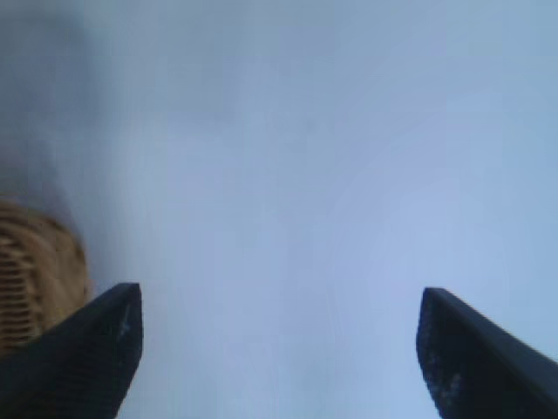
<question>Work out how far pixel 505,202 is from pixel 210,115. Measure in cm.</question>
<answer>Best guess: 19.7 centimeters.</answer>
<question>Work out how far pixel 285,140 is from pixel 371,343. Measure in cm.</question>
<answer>Best guess: 14.7 centimeters.</answer>
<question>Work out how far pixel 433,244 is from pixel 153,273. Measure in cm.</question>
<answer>Best guess: 18.1 centimeters.</answer>
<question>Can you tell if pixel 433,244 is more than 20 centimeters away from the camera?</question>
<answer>yes</answer>
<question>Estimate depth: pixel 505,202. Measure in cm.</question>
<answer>Estimated at 29.3 centimeters.</answer>
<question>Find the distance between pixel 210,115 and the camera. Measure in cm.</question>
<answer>Maybe 27.0 centimeters.</answer>
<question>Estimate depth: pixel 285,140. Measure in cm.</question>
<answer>Somewhere near 27.6 centimeters.</answer>
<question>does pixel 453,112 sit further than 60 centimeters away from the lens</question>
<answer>no</answer>
